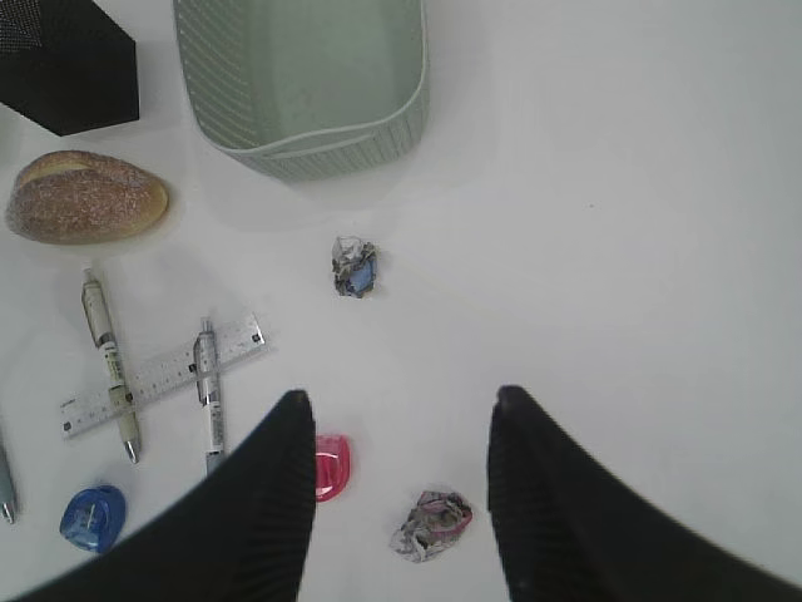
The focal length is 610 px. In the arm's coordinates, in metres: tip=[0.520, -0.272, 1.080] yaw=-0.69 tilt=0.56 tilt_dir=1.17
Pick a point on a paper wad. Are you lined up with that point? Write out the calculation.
Paper wad: pixel (430, 523)
Where the gripper would land: (467, 361)
Error right in the picture ≈ -0.024 m
Error up in the picture ≈ -0.097 m
Picture right, in the arm's axes = (cos(yaw), sin(yaw)) = (cos(-0.69), sin(-0.69)) = (0.771, -0.637)
Picture up, in the arm's axes = (-sin(yaw), cos(yaw)) = (0.637, 0.771)
Move = error right × picture right + error up × picture up = -0.024 × (0.771, -0.637) + (-0.097) × (0.637, 0.771) = (-0.080, -0.059) m
Target = tip + move = (0.520, -0.272) + (-0.080, -0.059) = (0.440, -0.331) m
Length of the move = √((-0.080)² + (-0.059)²) = 0.099 m
Lined up (within 0.02 m)? 0.099 ≥ 0.02, so no
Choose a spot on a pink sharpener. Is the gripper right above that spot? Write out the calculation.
Pink sharpener: pixel (331, 465)
Where the gripper would land: (467, 361)
Error right in the picture ≈ -0.090 m
Error up in the picture ≈ -0.067 m
Picture right, in the arm's axes = (cos(yaw), sin(yaw)) = (cos(-0.69), sin(-0.69)) = (0.771, -0.637)
Picture up, in the arm's axes = (-sin(yaw), cos(yaw)) = (0.637, 0.771)
Move = error right × picture right + error up × picture up = -0.090 × (0.771, -0.637) + (-0.067) × (0.637, 0.771) = (-0.112, 0.006) m
Target = tip + move = (0.520, -0.272) + (-0.112, 0.006) = (0.408, -0.266) m
Length of the move = √((-0.112)² + 0.006²) = 0.112 m
Lined up (within 0.02 m)? 0.112 ≥ 0.02, so no
